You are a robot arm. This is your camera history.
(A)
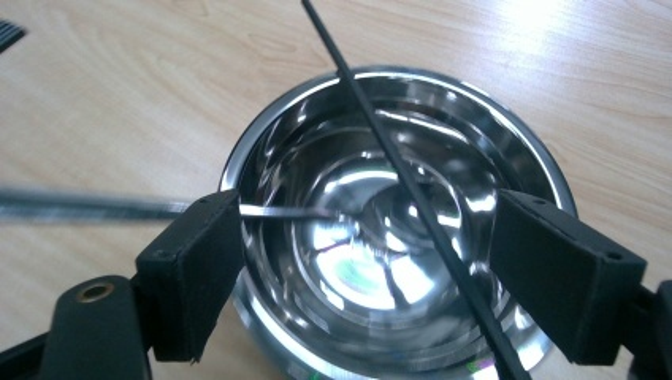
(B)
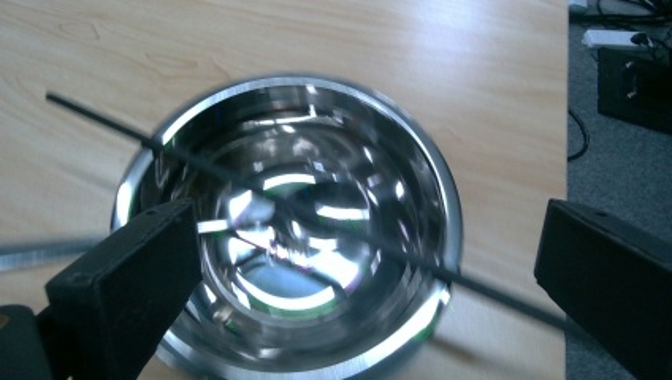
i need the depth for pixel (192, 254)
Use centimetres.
The range from the camera to pixel (192, 254) is 8.1 centimeters.
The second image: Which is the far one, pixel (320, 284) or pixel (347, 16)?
Comparing pixel (320, 284) with pixel (347, 16), the object at greater depth is pixel (347, 16).
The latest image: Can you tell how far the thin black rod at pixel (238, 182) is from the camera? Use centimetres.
From the lens, the thin black rod at pixel (238, 182) is about 17.1 centimeters away.
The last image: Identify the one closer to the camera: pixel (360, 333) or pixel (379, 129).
Between pixel (379, 129) and pixel (360, 333), the nearer to the camera turns out to be pixel (360, 333).
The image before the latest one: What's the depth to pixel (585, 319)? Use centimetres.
By my estimate, pixel (585, 319) is 6.5 centimeters from the camera.
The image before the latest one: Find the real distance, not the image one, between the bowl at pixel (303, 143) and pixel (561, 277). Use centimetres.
Going straight from the bowl at pixel (303, 143) to pixel (561, 277) covers 11.6 centimeters.
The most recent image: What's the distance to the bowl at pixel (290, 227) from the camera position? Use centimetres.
By my estimate, the bowl at pixel (290, 227) is 17.0 centimeters from the camera.
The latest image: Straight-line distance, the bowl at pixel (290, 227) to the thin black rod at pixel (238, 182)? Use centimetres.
The segment joining the bowl at pixel (290, 227) and the thin black rod at pixel (238, 182) has a length of 3.4 centimeters.
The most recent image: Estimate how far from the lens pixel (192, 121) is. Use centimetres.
The estimated depth of pixel (192, 121) from the camera is 15.2 centimeters.
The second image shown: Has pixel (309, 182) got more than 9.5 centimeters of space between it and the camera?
yes
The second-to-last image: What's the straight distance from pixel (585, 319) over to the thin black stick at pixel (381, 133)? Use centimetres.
Taking depth into account, pixel (585, 319) and the thin black stick at pixel (381, 133) are 12.0 centimeters apart.
